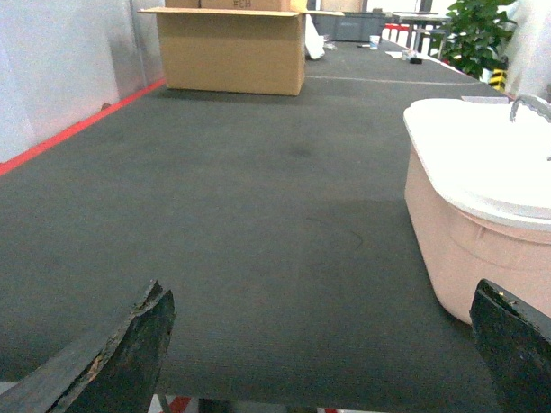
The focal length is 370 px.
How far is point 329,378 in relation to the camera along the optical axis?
33.1 cm

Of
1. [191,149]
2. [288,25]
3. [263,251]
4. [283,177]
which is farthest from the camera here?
[288,25]

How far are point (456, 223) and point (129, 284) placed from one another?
0.35m

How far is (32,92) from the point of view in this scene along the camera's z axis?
32.07 inches

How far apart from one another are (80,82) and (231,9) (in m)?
0.50

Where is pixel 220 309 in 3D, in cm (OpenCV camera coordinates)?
(-5.9, 11.0, 39.0)

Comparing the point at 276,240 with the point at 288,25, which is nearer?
the point at 276,240

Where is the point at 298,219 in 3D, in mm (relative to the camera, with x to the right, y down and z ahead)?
(34, 20, 543)

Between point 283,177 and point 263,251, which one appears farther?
point 283,177

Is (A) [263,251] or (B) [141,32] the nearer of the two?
(A) [263,251]

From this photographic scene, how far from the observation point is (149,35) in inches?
53.29

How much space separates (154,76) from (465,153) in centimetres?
132.7

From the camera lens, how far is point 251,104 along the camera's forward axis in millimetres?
1124

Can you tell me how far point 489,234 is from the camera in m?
0.28

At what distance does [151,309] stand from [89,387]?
0.02 meters

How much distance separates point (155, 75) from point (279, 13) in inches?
23.75

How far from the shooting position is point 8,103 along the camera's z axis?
0.76 m

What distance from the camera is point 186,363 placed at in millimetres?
342

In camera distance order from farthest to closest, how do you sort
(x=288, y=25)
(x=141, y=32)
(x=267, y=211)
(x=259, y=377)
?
(x=141, y=32) → (x=288, y=25) → (x=267, y=211) → (x=259, y=377)

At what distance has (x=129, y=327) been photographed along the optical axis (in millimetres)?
78

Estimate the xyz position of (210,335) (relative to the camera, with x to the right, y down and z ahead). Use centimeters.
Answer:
(-6.5, 12.9, 36.3)

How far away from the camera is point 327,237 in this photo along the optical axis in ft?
1.64

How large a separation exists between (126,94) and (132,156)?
0.56 meters
